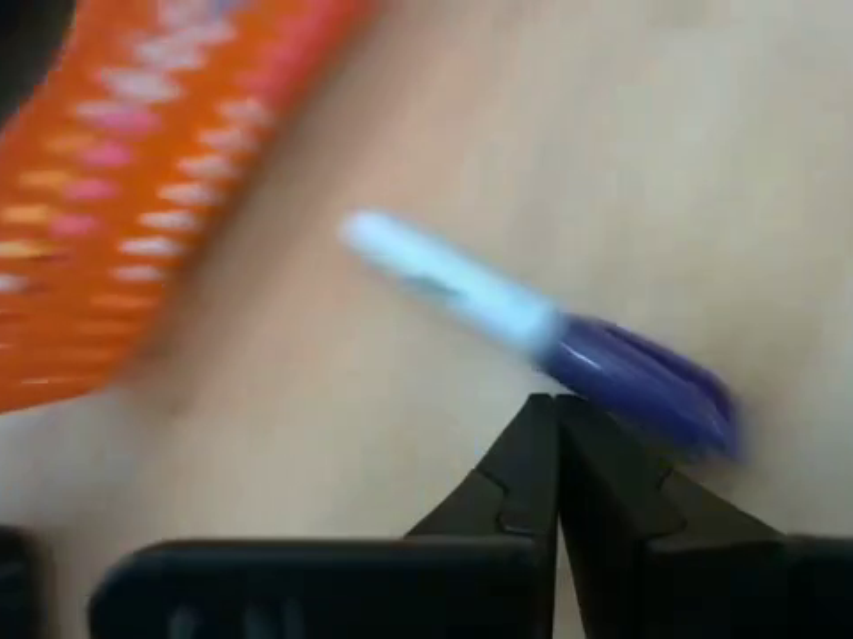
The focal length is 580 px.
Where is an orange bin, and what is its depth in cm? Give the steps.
Pixel: (79, 210)
Endpoints: (14, 117), (197, 245)
Span in pixels = sqrt((197 - 14)**2 + (245 - 117)**2) = 223 px
True span ~ 4.1 cm
Depth = focal length * true span / span in pixels = 580 * 4.1 / 223 = 10.7 cm
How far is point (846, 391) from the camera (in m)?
0.095
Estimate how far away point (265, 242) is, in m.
0.125
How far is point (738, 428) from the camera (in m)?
0.097
